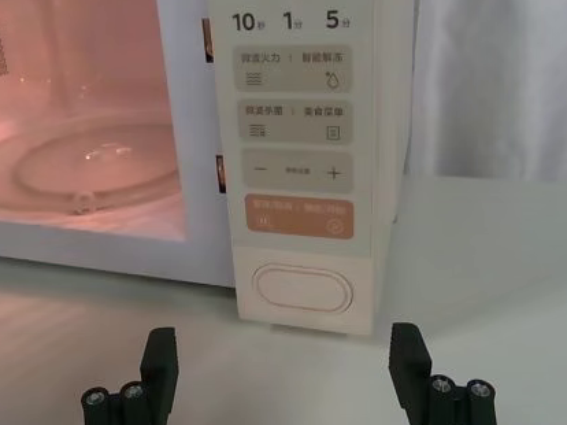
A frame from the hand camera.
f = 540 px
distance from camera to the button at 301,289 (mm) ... 306
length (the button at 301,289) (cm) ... 5.8
